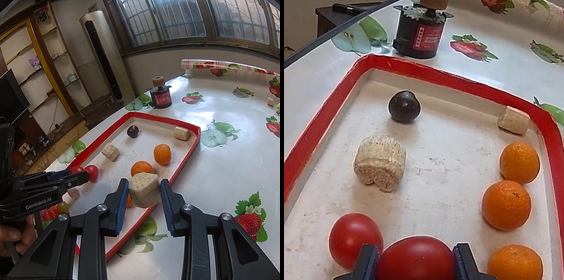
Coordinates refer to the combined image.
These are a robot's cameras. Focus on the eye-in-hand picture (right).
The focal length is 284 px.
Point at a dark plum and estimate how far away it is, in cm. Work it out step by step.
Pixel: (404, 106)
Edge pixels: (393, 119), (415, 96)
Span in the image = sqrt((415 - 393)^2 + (119 - 96)^2) = 32 px
Real span ≈ 2.8 cm
Distance = focal length * real span / span in the image = 284 * 2.8 / 32 = 24.8 cm
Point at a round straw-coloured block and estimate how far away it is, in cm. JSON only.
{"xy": [379, 169], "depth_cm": 18.1}
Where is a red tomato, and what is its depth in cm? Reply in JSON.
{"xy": [416, 273], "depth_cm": 10.2}
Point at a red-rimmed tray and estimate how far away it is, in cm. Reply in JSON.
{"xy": [563, 171], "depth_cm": 22.3}
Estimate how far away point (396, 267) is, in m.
0.105
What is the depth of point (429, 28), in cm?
30.6
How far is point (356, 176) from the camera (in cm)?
20.5
